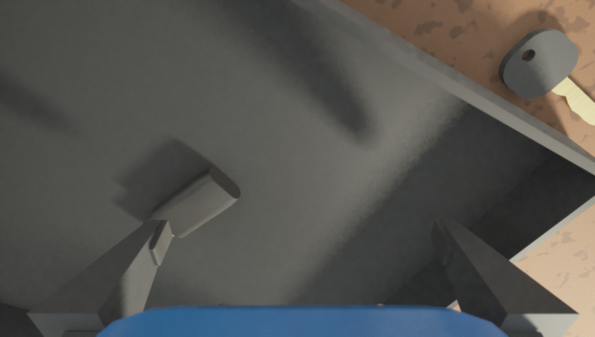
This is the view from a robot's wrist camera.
### How much larger is the depth of the spot at pixel column 286, row 273 than that of the USB stick at column 197, row 201? Give it in millimeters. Answer in JSON.
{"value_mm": 38}

### How much larger is the depth of the spot at pixel column 3, row 194 than that of the spot at pixel column 438, row 123? Give it in millimeters. Answer in JSON.
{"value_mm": 25}

### How much larger is the depth of the spot at pixel column 184, row 275 than that of the spot at pixel column 330, row 170? Give it in millimeters. Answer in JSON.
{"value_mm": 40}

### How much larger is the depth of the spot at pixel column 458, row 155 than that of the spot at pixel column 82, row 7? Give it in millimeters. Answer in JSON.
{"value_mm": 26}

